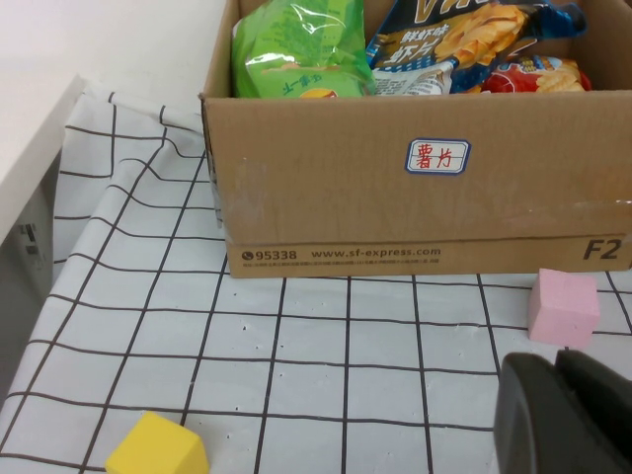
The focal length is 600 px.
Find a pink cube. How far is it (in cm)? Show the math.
Location: (565, 301)
Endpoints: (559, 345), (570, 274)
Size in the image = √((570 - 559)² + (345 - 274)²) = 72 px
Real size ≈ 4.9 cm
Depth = focal length · real size / size in the image = 600 · 4.9 / 72 = 40.8 cm
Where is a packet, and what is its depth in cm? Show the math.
Location: (297, 48)
Endpoints: (232, 48), (363, 48)
Size in the image = 363 - 232 = 131 px
Real size ≈ 10.7 cm
Depth = focal length · real size / size in the image = 600 · 10.7 / 131 = 49.0 cm
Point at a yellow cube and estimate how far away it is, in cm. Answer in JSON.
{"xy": [159, 446], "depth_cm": 30.8}
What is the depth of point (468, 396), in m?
0.385
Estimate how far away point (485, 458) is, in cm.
35.2
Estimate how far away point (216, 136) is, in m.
0.355
